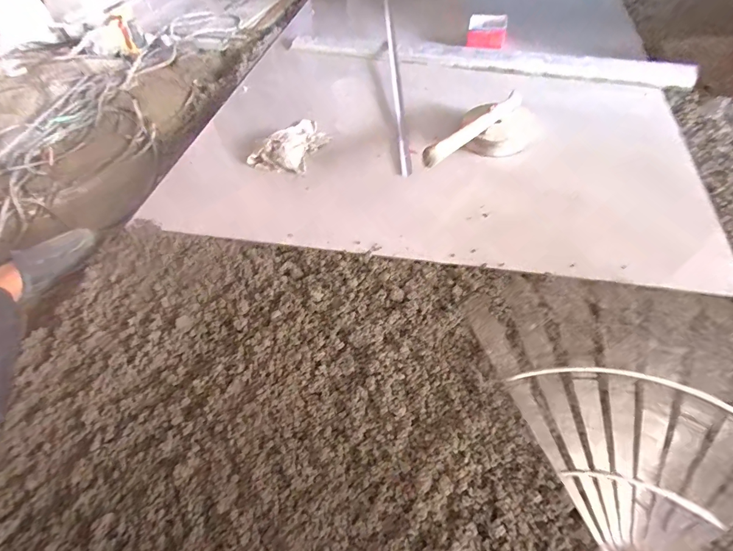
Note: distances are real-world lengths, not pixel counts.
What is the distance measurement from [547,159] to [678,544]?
681 millimetres

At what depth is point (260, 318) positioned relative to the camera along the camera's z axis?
2.088 ft

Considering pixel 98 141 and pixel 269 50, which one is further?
pixel 269 50

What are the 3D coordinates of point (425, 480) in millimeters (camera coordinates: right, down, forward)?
(73, 255, 449)

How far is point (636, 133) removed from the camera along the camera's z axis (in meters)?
0.784

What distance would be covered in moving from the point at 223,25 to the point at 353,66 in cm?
66.8

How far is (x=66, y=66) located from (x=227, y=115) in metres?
0.741

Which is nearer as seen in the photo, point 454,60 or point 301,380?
point 301,380

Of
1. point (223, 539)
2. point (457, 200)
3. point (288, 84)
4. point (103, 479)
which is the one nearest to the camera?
point (223, 539)

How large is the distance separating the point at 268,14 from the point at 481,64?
104.9 cm

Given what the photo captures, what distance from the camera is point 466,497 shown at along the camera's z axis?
1.466ft

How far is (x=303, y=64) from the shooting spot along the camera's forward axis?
48.47 inches

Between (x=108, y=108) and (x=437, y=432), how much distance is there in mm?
1330

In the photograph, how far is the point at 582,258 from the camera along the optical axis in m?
0.646

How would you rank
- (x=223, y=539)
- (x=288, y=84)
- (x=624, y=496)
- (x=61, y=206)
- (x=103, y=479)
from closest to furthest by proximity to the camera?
1. (x=624, y=496)
2. (x=223, y=539)
3. (x=103, y=479)
4. (x=61, y=206)
5. (x=288, y=84)

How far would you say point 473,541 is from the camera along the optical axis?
42.5 cm

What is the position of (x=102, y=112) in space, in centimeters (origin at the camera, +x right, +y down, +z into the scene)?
(-82.6, -50.9, 113.0)

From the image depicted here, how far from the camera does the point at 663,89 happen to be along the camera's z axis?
0.917m

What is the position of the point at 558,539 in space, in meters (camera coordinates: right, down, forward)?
(0.219, 0.301, 0.412)

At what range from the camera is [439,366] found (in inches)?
21.66

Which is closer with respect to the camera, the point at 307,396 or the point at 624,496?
the point at 624,496

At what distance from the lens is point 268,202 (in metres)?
0.895

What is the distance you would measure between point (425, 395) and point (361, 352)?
0.401 feet
